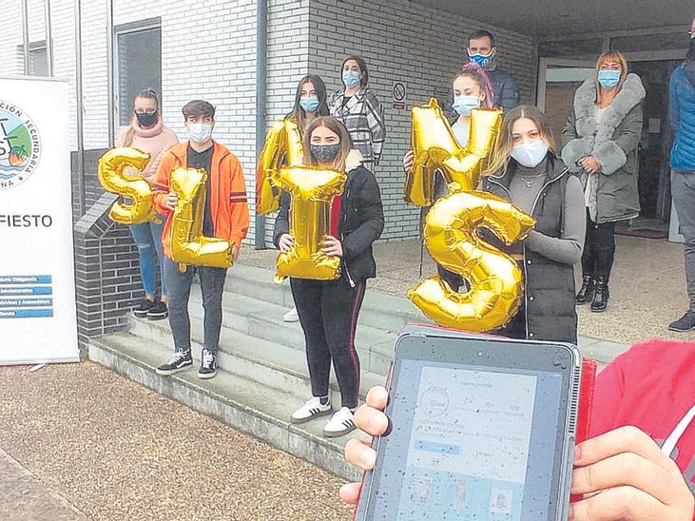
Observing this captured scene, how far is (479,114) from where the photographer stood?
98.2 inches

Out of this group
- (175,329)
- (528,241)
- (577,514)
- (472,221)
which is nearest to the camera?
(577,514)

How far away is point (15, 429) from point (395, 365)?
14.6 feet

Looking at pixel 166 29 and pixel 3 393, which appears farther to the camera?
pixel 166 29

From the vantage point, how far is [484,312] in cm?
227

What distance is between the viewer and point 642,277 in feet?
21.4

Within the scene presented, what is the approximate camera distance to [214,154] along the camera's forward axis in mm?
4729

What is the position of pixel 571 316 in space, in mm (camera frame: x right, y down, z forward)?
(989, 246, 3081)

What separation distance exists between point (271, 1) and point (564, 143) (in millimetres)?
4129

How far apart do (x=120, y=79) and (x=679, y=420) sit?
10.5m

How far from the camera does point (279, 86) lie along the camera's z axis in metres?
8.15

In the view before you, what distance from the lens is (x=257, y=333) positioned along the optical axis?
5.69 m

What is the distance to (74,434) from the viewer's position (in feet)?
15.8

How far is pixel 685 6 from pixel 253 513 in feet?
22.8

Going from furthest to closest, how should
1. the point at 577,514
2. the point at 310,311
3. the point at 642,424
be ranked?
the point at 310,311, the point at 642,424, the point at 577,514

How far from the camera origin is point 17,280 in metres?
6.05

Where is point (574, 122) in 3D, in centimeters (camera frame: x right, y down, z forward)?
(171, -104, 526)

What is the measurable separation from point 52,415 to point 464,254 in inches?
152

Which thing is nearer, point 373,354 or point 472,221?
point 472,221

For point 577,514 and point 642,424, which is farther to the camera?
point 642,424

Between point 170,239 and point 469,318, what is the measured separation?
2.43 m

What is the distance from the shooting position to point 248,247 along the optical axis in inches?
330

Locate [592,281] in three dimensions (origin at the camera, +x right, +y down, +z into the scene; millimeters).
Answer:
(1901, 166, 5404)
